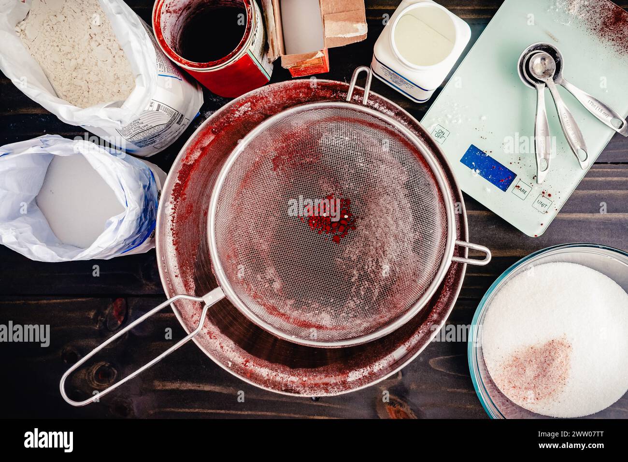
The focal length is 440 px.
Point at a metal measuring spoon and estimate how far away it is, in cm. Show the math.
Position in the image: (539, 125)
Edge pixels: (528, 52), (544, 180)
Span in the image = √((544 − 528)² + (180 − 52)²) = 129 px
Real span ≈ 12.3 cm
Distance from the camera = focal length × real span / span in the image = 440 × 12.3 / 129 = 42.0 cm
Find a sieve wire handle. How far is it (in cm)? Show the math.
Position in the image: (207, 302)
Edge pixels: (63, 397), (221, 291)
Span in the image = √((221 − 63)² + (397 − 291)²) = 190 px
Real span ≈ 14.3 cm
Distance from the camera = focal length × real span / span in the image = 440 × 14.3 / 190 = 33.1 cm
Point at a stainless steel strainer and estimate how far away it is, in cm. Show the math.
Position in the image: (301, 243)
Edge pixels: (63, 391), (433, 161)
Span in the image = √((433 − 63)² + (391 − 161)²) = 436 px
Real span ≈ 39.7 cm
Distance from the camera = focal length × real span / span in the image = 440 × 39.7 / 436 = 40.1 cm
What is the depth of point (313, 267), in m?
0.41
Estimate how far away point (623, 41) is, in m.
0.43
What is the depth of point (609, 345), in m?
0.43
